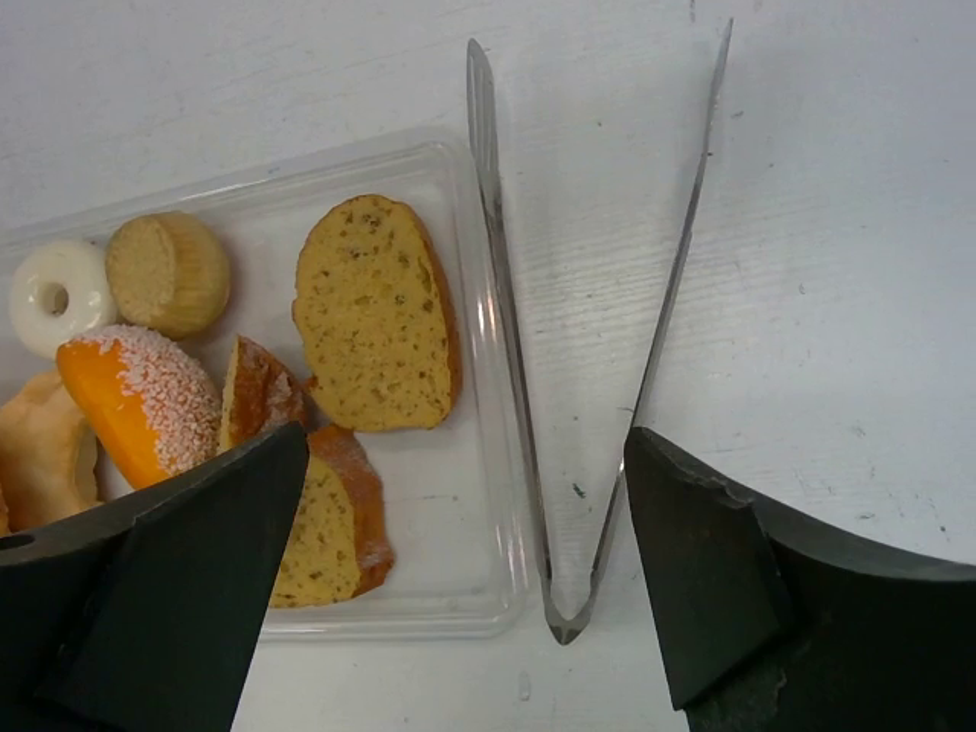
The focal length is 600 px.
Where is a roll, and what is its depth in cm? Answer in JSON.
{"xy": [139, 403], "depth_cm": 26.0}
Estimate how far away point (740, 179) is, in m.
0.27
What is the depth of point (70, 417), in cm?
31.9
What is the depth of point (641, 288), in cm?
27.8
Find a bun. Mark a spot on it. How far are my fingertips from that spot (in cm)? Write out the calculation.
Where the fingertips would meet: pixel (463, 441), depth ≈ 14.9 cm
Bun: pixel (170, 273), depth ≈ 29.3 cm
Forward = object depth - fingertip depth = 29.3 - 14.9 = 14.4 cm
Right of the fingertips ≈ -15.1 cm
Down from the fingertips ≈ -6.7 cm
Straight-line distance = √(forward² + right² + down²) = √(14.4² + (-15.1)² + (-6.7)²) = 21.9 cm
